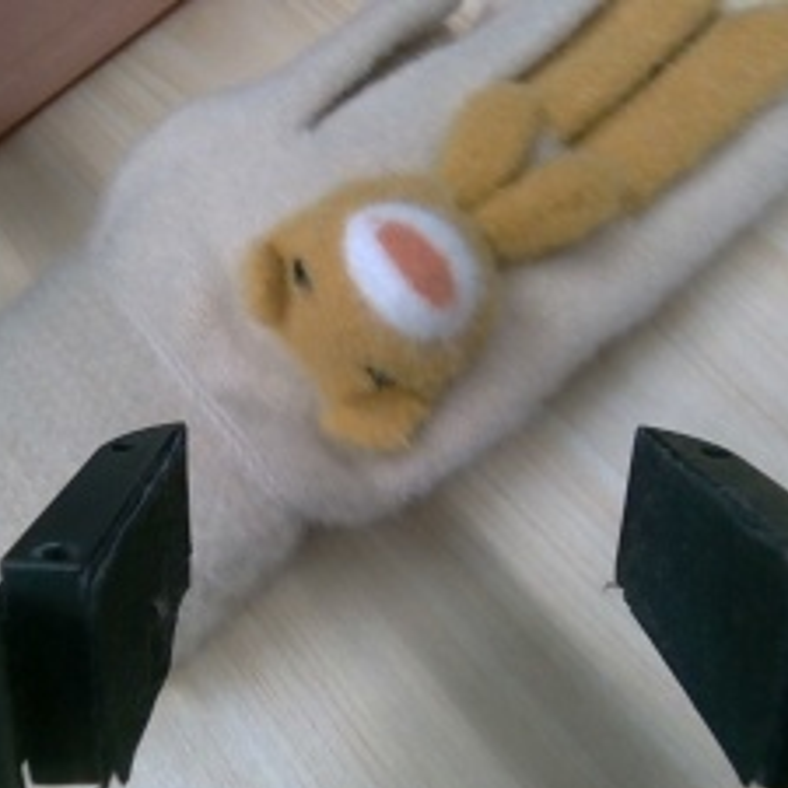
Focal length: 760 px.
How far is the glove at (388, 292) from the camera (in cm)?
15.3
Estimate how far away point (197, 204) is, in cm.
14.9
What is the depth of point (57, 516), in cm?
7.4
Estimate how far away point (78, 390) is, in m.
0.151
